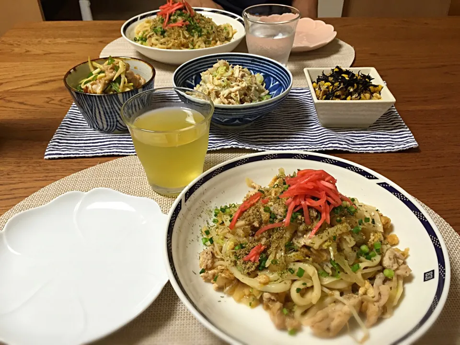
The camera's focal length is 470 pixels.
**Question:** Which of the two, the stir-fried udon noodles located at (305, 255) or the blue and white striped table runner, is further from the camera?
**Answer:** blue and white striped table runner

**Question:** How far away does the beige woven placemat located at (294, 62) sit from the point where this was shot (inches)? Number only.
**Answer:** 30.3

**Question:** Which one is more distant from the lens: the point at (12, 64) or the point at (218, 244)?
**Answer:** point at (12, 64)

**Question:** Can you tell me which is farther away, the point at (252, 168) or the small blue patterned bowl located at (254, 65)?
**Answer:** small blue patterned bowl located at (254, 65)

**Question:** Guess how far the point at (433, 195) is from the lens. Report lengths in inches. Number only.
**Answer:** 20.0

